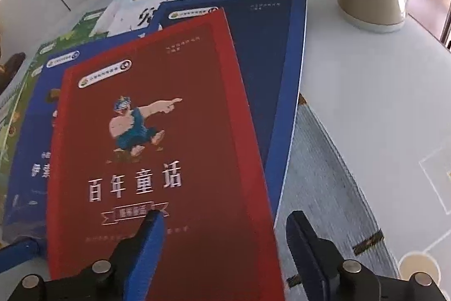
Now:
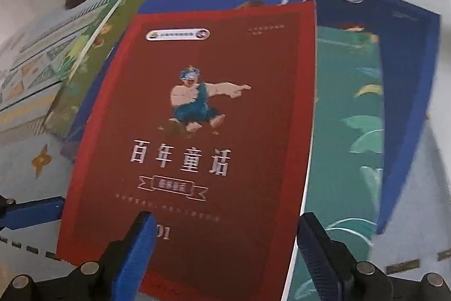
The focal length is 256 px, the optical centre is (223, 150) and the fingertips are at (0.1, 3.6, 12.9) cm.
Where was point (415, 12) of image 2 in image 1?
out of view
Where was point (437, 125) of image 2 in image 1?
[318, 105]
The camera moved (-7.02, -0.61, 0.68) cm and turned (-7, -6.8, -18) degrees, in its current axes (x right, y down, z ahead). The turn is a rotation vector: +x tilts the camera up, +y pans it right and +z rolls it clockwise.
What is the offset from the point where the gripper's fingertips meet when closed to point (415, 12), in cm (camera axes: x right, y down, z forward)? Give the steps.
Match in image 1: out of view, so can't triangulate
Depth ≈ 17.1 cm
Right of the camera ≈ 19.0 cm
Down from the camera ≈ -13.6 cm
Offset = (right, down, depth) - fingertips = (19.0, -13.6, 17.1) - (0.1, 3.6, 12.9) = (18.9, -17.2, 4.2) cm
Between the fingers? no
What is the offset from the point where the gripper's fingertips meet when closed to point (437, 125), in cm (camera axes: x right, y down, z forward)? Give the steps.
Match in image 1: (318, 105)
Lens distortion: too large to triangulate
Depth ≈ 14.4 cm
Right of the camera ≈ 16.3 cm
Down from the camera ≈ -1.9 cm
Offset = (right, down, depth) - fingertips = (16.3, -1.9, 14.4) - (0.1, 3.6, 12.9) = (16.2, -5.5, 1.5) cm
Between the fingers? no
